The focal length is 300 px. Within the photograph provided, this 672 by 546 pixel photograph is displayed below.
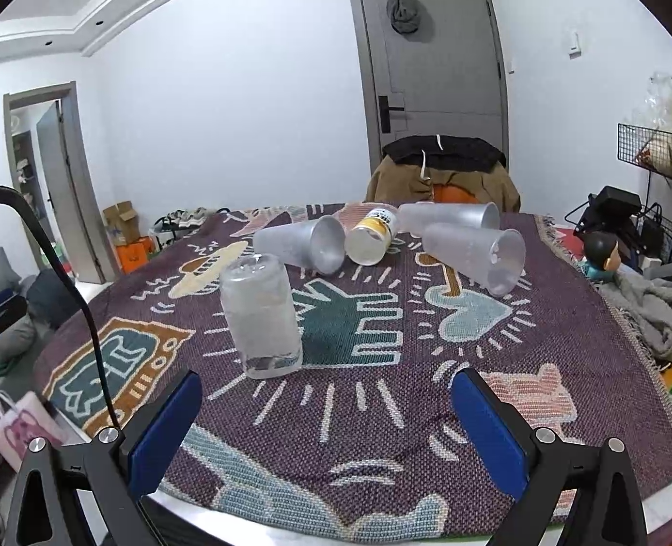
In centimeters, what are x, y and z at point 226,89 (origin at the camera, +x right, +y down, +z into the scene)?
(-72.2, -124.6, 164.2)

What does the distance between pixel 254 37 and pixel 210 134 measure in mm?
759

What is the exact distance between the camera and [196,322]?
1.182ft

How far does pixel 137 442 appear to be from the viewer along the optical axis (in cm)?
5.8

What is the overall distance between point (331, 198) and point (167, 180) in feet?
4.358

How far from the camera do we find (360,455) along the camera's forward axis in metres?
0.189

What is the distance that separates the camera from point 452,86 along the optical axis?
144.4 centimetres

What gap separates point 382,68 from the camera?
1.463m

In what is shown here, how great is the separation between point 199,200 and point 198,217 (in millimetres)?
224

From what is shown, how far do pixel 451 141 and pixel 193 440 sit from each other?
1.242 metres

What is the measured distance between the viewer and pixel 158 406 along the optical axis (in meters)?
0.075

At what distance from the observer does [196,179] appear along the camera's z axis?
1990 mm

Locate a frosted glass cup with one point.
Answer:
[264, 314]

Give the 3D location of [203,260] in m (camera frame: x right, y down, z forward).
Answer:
(-0.262, -0.027, 0.552)

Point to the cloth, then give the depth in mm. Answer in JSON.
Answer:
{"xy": [418, 379], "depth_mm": 239}

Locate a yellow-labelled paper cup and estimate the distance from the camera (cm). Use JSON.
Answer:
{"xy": [369, 237], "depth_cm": 43.6}

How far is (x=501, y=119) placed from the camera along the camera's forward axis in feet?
4.815

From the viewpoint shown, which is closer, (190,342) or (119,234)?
(190,342)

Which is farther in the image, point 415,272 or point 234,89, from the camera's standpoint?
point 234,89

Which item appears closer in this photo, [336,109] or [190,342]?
[190,342]
